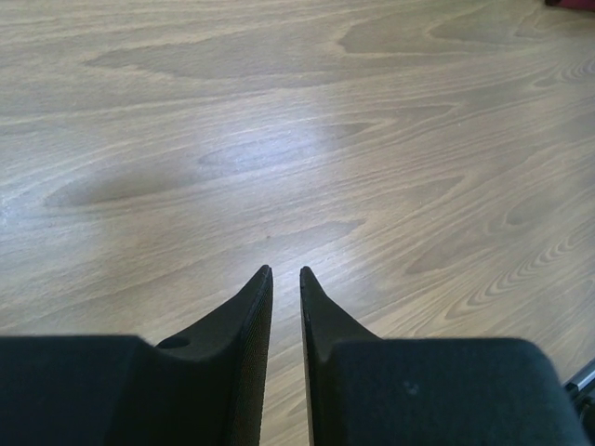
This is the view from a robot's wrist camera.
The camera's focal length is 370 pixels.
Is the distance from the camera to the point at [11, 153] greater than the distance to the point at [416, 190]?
No
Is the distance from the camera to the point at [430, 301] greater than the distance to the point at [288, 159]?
Yes
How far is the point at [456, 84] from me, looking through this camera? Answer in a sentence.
Relative to the camera, the point at [456, 84] sits at a depth of 36.8 centimetres.
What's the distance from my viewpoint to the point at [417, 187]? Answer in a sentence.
From the viewpoint of this photo, the point at [417, 187] is 35.1 centimetres away.
